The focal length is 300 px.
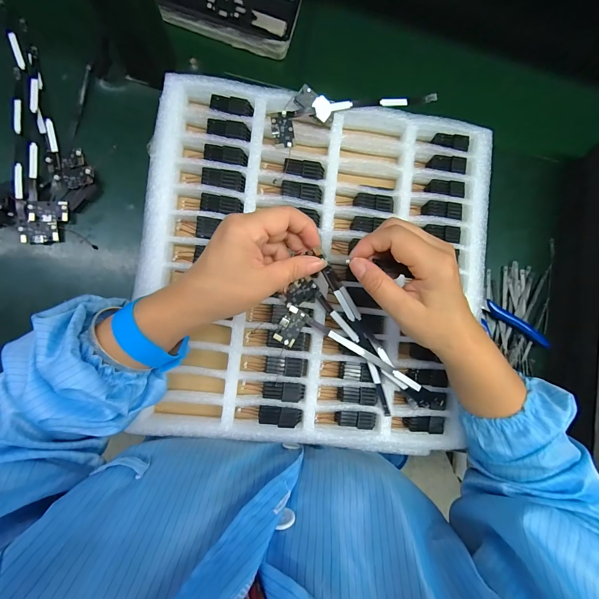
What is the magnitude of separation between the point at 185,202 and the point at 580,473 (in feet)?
1.380

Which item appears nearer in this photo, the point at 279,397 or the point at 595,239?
the point at 279,397

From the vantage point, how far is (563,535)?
0.679 ft

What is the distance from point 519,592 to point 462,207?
1.035ft

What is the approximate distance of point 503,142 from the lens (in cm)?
48.8

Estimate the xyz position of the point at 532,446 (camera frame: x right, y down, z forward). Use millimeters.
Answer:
(186, 117, 242)

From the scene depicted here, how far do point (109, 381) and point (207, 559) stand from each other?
138mm

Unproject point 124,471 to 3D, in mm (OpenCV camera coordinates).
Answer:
(-130, 128, 225)

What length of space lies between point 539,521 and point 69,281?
0.477 m

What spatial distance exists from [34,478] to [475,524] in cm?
33.6

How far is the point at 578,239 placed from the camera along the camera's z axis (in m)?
0.365

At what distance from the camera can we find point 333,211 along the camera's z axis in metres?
0.305

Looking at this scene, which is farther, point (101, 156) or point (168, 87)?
point (101, 156)

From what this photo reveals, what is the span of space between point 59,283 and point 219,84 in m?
0.273

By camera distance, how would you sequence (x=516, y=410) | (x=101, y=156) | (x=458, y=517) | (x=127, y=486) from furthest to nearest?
1. (x=101, y=156)
2. (x=458, y=517)
3. (x=516, y=410)
4. (x=127, y=486)

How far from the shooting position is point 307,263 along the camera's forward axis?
0.233 meters

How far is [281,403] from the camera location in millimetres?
293

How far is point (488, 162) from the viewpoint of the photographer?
323 mm

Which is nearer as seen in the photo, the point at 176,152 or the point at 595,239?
the point at 176,152

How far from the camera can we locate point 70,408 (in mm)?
214

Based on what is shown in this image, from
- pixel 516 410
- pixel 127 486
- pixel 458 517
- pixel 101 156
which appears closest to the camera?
pixel 127 486

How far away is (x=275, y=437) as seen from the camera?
0.289 m

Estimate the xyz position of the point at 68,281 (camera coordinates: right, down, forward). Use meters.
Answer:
(-0.257, -0.020, 0.337)
